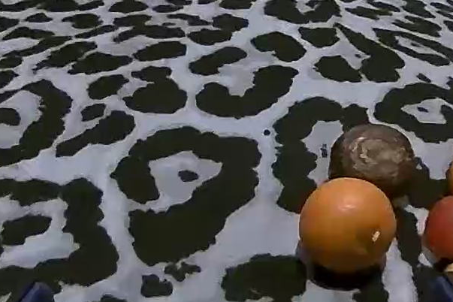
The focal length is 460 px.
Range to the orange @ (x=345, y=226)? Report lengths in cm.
17.0 centimeters
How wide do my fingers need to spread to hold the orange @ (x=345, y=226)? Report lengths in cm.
3.7 centimeters
